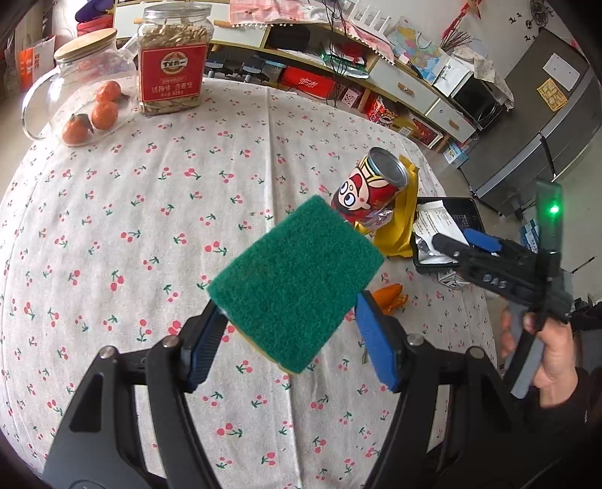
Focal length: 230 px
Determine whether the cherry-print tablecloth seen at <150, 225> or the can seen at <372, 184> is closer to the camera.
Pretty sure it's the cherry-print tablecloth.
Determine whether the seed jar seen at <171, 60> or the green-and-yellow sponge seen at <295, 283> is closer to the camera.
Pretty sure it's the green-and-yellow sponge.
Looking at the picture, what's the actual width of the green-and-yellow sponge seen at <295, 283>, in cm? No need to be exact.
roughly 6 cm
